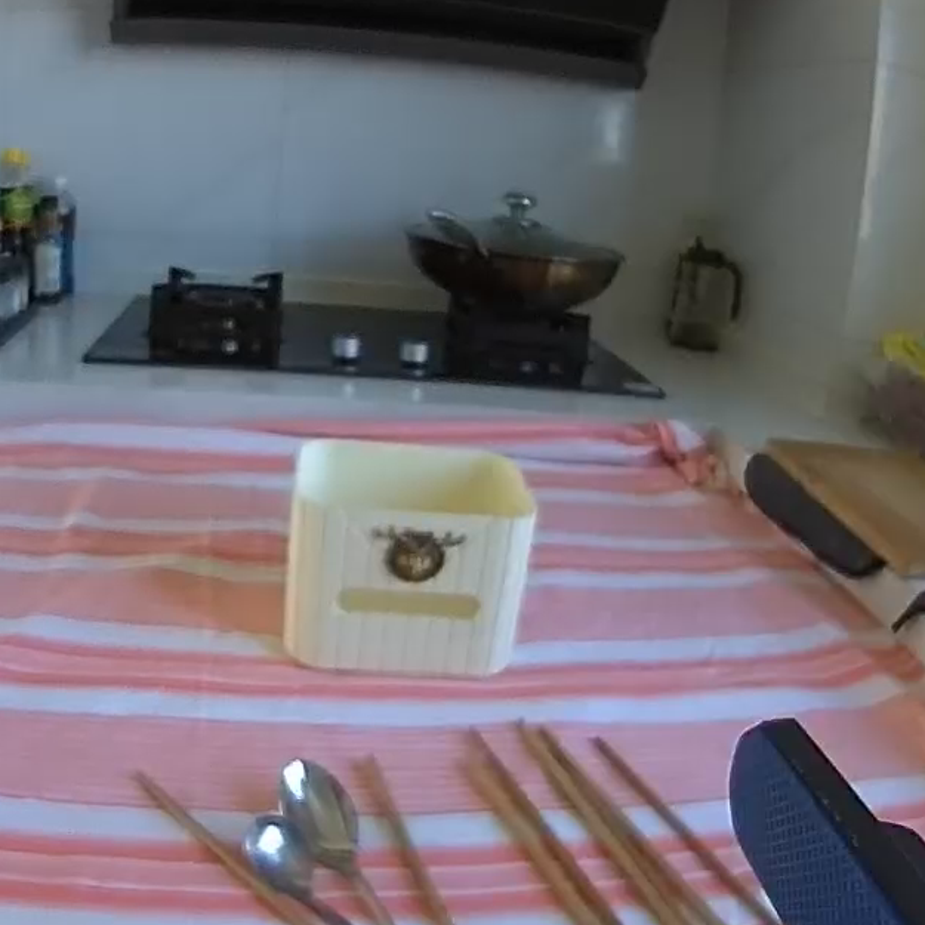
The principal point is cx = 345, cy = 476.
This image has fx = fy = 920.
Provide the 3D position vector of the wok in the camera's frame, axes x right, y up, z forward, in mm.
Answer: (218, 263, 1154)
